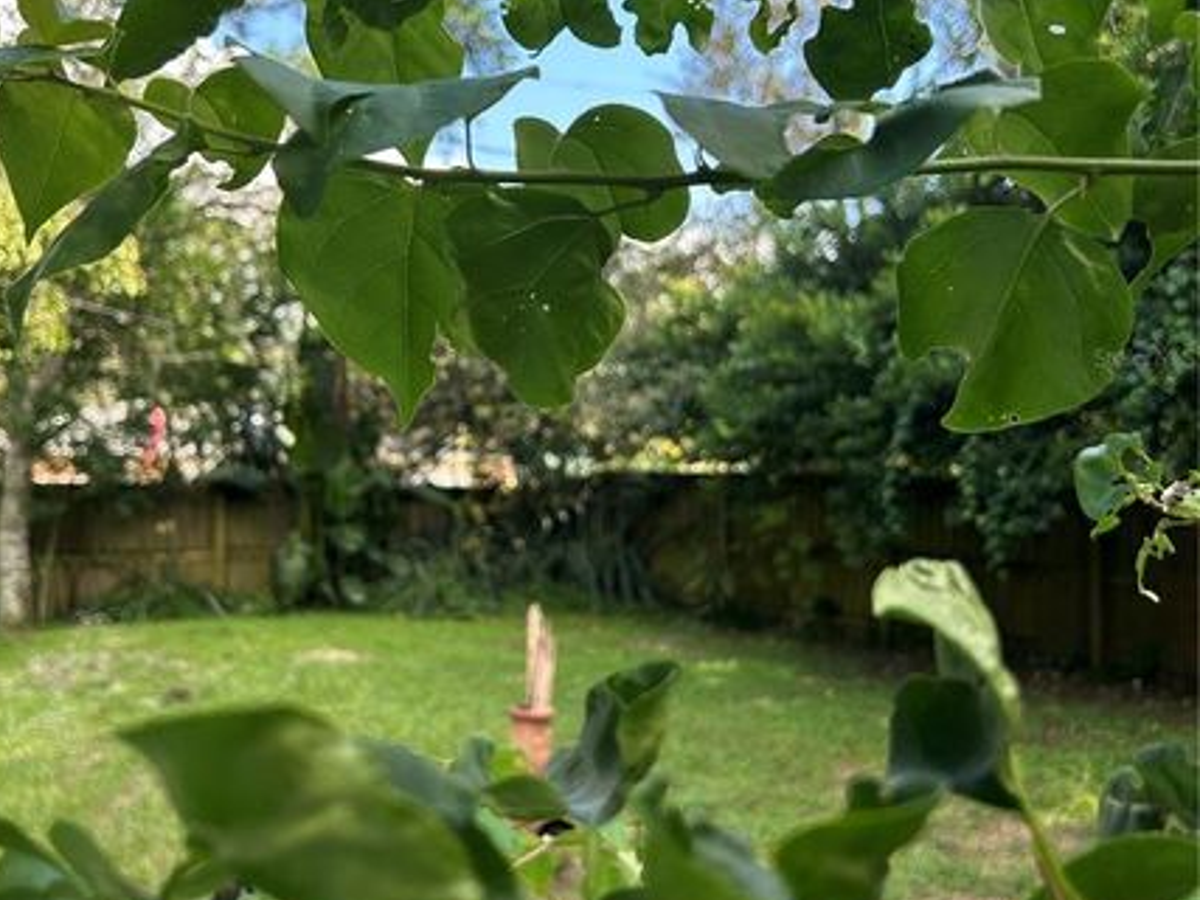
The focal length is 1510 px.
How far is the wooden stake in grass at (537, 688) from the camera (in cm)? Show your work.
Edge pixels: (537, 603), (532, 772)
Physical size ≈ 36.2 cm
Apparent size = sqrt((537 - 532)^2 + (772 - 603)^2) = 169 px
Depth = focal length * physical size / apparent size = 1510 * 36.2 / 169 = 323.4 cm
